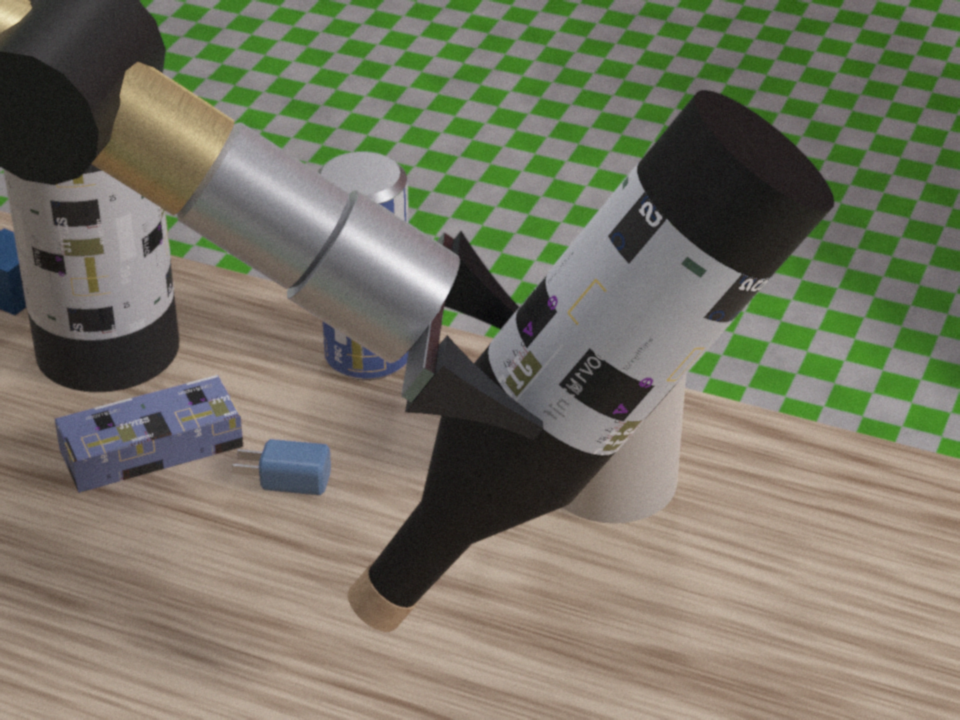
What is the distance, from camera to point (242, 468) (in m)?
1.171

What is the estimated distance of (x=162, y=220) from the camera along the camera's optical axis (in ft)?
3.981

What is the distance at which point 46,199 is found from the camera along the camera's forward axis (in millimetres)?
1160

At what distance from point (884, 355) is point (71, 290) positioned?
1.587 meters

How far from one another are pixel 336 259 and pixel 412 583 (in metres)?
0.180

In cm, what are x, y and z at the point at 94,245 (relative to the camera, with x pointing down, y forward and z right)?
(-6.5, 117.9, -21.8)

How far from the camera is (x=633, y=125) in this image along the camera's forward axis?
302.2 centimetres

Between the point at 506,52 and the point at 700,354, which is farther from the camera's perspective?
the point at 506,52

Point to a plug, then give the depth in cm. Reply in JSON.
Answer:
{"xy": [289, 466], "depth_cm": 116.0}

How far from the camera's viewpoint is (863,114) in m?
3.045

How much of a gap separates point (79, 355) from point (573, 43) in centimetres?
207.2

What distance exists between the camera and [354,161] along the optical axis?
1197 mm

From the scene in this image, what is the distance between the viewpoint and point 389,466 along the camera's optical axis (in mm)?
1193

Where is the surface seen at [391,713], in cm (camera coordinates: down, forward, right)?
(17.8, 104.6, -4.4)

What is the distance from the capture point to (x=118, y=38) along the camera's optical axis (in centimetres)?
87.4

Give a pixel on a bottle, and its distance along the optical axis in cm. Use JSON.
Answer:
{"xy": [608, 335], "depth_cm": 89.2}

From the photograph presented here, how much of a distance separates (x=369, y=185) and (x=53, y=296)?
0.644 ft

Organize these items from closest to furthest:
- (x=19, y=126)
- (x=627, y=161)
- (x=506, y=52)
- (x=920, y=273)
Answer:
(x=19, y=126) < (x=920, y=273) < (x=627, y=161) < (x=506, y=52)

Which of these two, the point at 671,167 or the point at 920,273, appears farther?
the point at 920,273
